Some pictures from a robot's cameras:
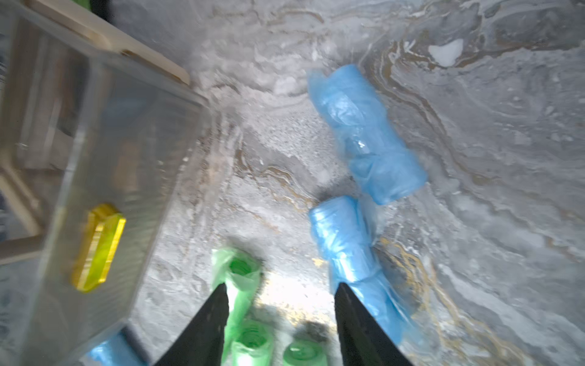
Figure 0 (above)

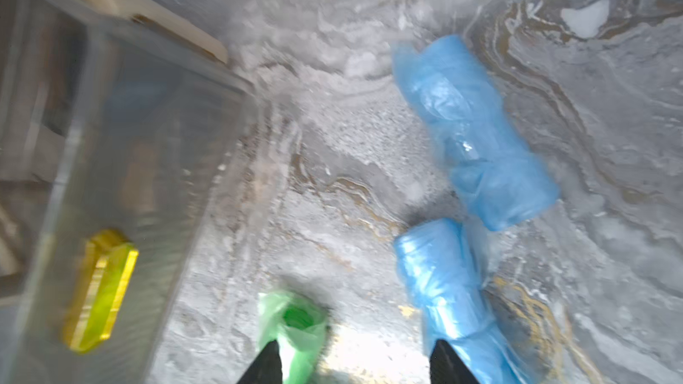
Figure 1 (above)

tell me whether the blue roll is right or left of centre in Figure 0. right
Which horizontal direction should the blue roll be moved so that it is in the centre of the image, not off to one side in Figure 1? left
